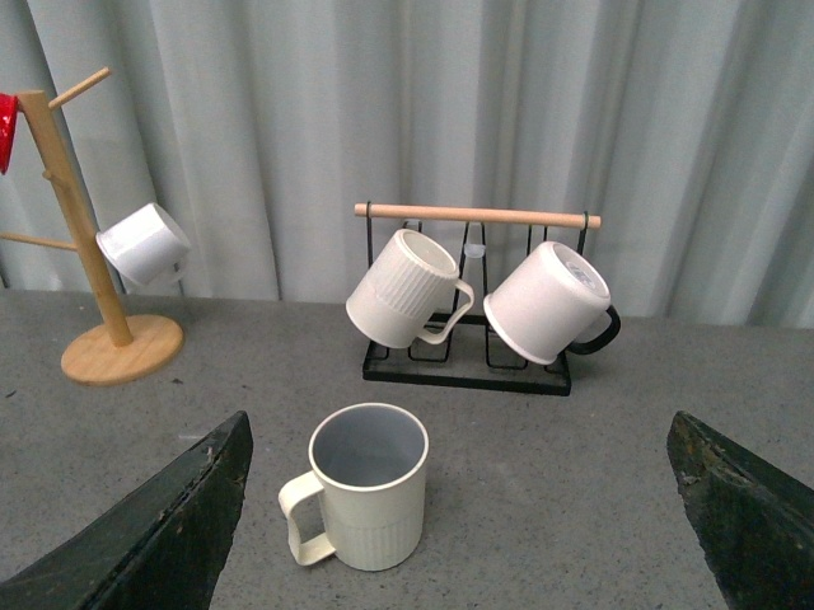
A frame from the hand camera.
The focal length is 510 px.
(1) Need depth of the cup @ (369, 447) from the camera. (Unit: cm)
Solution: around 40.8 centimeters
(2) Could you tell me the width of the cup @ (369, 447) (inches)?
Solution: around 3.6 inches
